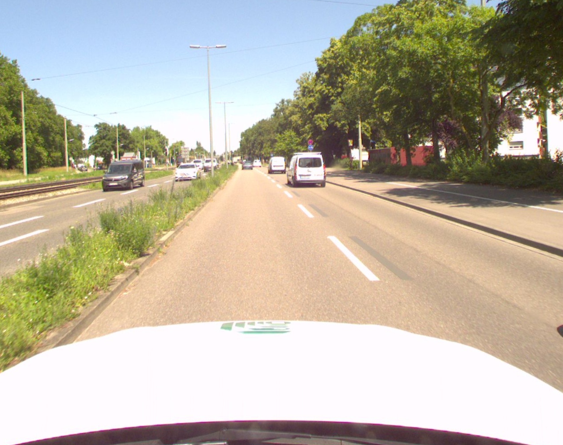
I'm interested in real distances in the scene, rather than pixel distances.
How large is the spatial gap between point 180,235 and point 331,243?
3090 millimetres

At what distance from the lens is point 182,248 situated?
7639 millimetres

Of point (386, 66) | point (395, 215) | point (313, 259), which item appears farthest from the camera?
point (386, 66)

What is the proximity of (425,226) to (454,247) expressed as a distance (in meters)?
2.04

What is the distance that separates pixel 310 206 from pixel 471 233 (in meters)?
5.68

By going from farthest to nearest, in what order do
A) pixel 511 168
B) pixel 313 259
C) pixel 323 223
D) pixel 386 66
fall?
pixel 386 66 → pixel 511 168 → pixel 323 223 → pixel 313 259

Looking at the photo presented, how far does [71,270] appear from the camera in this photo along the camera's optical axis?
186 inches

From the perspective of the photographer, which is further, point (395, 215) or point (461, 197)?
point (461, 197)

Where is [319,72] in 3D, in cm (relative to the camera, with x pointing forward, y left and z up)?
(5892, -525, 2080)

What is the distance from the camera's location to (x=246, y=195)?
1841 cm

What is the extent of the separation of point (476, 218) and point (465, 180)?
435 inches

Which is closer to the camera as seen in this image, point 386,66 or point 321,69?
point 386,66

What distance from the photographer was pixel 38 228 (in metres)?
10.6

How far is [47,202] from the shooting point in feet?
63.7

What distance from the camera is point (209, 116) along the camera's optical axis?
86.8 feet

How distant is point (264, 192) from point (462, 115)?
41.2 ft

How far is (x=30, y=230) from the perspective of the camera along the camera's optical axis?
10.4m

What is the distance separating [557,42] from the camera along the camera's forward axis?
12.6m

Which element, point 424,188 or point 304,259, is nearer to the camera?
point 304,259

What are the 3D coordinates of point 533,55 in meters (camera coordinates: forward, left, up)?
(14.09, -8.19, 5.38)

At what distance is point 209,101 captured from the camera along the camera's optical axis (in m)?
26.3

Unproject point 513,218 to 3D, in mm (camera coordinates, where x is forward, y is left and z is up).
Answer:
(9912, -5022, 150)

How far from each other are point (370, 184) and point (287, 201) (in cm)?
779
